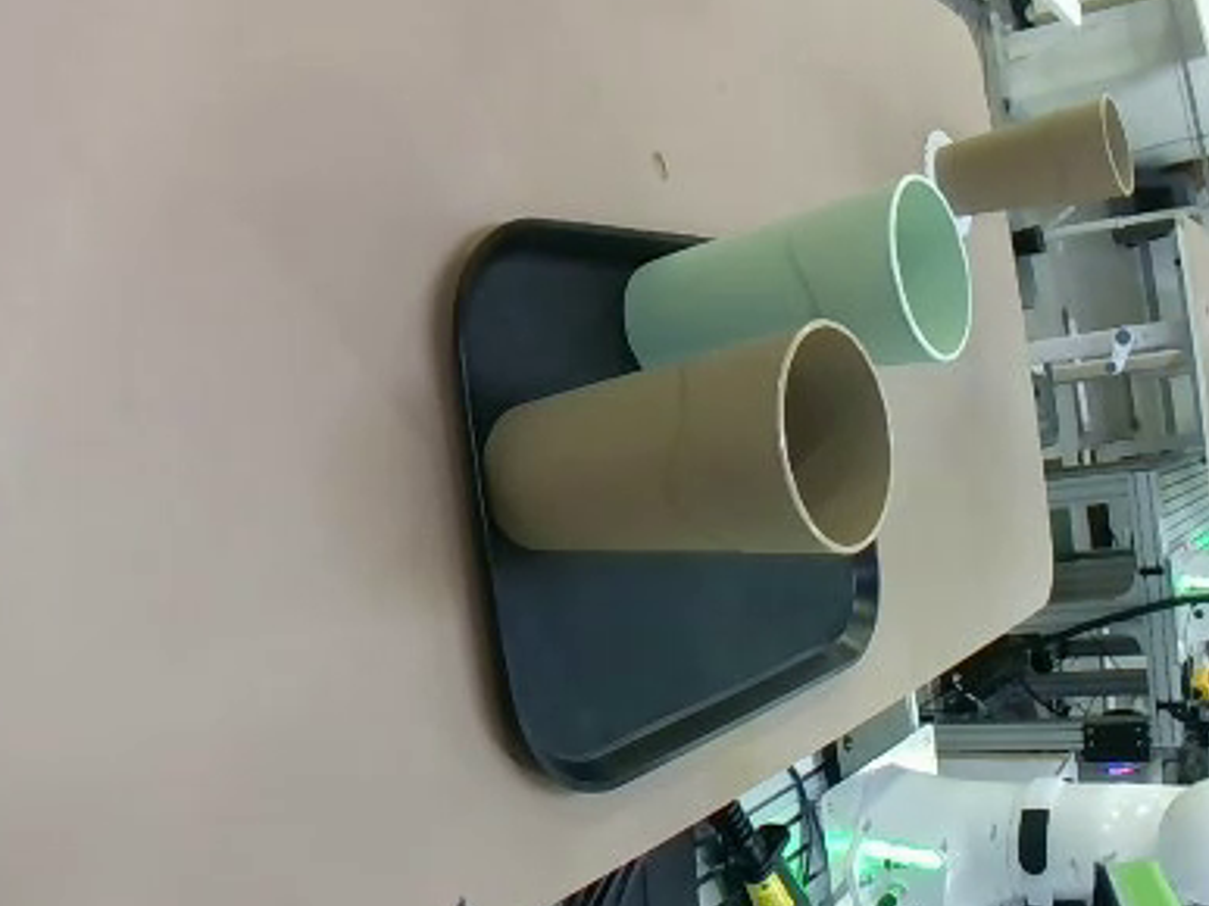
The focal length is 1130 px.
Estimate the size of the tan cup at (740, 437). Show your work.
Real size ≈ 16.7 cm
Edges: (492, 437), (888, 437)
Size in the image = 888 - 492 = 396 px
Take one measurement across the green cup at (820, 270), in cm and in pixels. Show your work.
Real size ≈ 16.6 cm
Edges: (635, 273), (966, 269)
Size in the image = √((966 - 635)² + (273 - 269)²) = 331 px
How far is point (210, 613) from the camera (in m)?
0.363
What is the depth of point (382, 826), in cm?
41.3
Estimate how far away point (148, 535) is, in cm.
34.5
